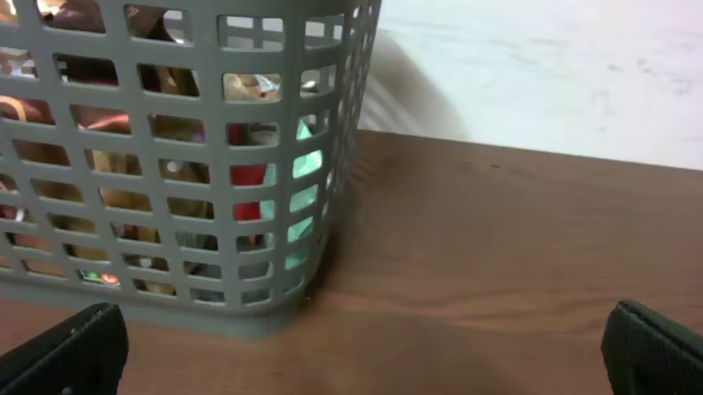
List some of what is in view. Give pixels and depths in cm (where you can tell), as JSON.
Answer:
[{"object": "white wall", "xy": [584, 43], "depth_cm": 53.0}, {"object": "container", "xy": [344, 149]}]

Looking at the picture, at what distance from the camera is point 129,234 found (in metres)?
0.248

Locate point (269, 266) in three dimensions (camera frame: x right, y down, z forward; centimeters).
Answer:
(-4.9, 4.1, 25.8)

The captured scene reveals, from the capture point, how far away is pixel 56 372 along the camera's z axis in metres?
0.075

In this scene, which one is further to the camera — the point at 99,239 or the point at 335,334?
the point at 335,334

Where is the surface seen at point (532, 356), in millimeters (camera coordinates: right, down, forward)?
(132, 116, 304)

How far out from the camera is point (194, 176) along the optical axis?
22.2 centimetres

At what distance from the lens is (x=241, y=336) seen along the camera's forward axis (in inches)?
11.94

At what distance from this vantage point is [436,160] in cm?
56.3

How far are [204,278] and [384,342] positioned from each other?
13.5cm

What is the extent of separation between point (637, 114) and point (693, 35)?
113 mm

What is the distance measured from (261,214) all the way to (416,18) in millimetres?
417

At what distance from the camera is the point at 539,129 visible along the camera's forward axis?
601 mm

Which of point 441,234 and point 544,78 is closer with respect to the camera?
point 441,234

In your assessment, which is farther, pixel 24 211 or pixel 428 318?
pixel 428 318

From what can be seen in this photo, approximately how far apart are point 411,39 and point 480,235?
0.942ft

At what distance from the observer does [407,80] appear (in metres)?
0.589

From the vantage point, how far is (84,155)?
0.208 metres
